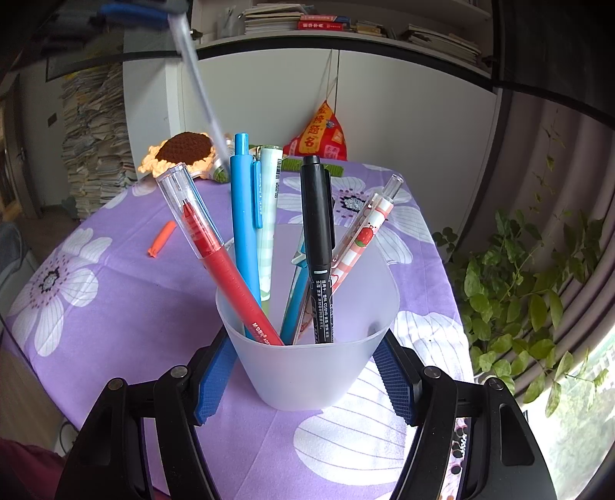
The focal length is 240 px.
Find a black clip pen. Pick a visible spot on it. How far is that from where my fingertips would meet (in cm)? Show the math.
Where the fingertips would meet: pixel (307, 328), depth ~ 12.9 cm
Black clip pen: pixel (314, 191), depth ~ 8.8 cm
Ahead = object depth - fingertip depth = 8.8 - 12.9 = -4.1 cm
Right of the fingertips ~ 0.3 cm
Down from the fingertips ~ -6.4 cm
Total distance = sqrt(ahead**2 + right**2 + down**2) = sqrt((-4.1)**2 + 0.3**2 + (-6.4)**2) = 7.6 cm
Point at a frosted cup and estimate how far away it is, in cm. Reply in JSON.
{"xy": [308, 375], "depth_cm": 9.0}
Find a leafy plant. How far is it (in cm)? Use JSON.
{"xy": [507, 304], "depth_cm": 36.1}
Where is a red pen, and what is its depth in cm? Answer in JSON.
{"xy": [176, 183], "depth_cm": 6.1}
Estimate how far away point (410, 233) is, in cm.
28.9
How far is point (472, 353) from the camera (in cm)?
38.4
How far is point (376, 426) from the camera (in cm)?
12.0
